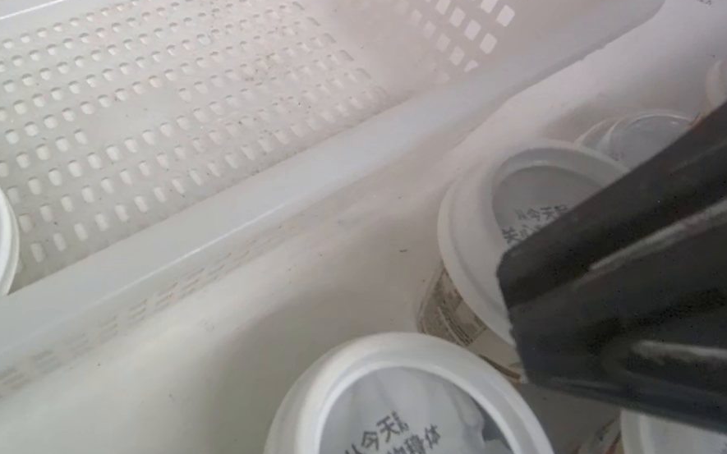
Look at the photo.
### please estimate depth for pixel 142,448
18.7 cm

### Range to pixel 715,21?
42.0 cm

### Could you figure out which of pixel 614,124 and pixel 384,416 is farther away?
Pixel 614,124

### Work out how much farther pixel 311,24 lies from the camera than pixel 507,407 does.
18.0 cm

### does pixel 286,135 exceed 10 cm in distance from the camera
Yep

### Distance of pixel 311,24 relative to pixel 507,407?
24.7 cm

